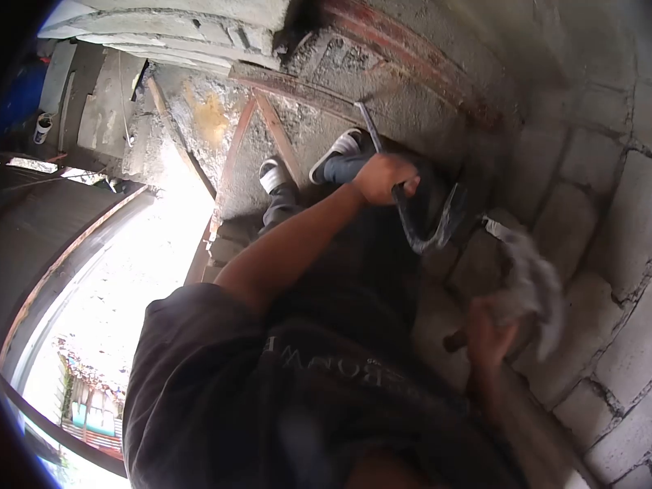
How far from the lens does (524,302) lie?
0.17 m

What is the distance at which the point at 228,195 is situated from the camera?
3.928 feet

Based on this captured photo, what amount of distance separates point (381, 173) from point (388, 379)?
0.978 ft

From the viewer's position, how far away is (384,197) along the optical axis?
14.97 inches

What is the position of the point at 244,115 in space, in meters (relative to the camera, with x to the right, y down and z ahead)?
(-0.393, -0.588, 1.006)

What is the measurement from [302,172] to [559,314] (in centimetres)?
99.0

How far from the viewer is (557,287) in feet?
0.47

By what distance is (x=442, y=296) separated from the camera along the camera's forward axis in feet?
2.98

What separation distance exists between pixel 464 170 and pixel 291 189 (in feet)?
2.48

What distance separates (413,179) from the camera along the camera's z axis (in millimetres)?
374

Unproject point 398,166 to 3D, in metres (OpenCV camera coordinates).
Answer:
(0.113, -0.125, 0.372)

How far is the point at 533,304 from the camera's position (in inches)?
6.40

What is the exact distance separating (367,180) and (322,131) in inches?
25.83

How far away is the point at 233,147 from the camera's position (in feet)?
3.51

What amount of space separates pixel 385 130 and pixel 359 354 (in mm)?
758

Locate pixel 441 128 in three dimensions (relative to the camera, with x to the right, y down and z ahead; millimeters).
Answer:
(431, -450, 815)

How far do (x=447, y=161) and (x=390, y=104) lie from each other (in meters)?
0.34

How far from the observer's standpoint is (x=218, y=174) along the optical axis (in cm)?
133.5
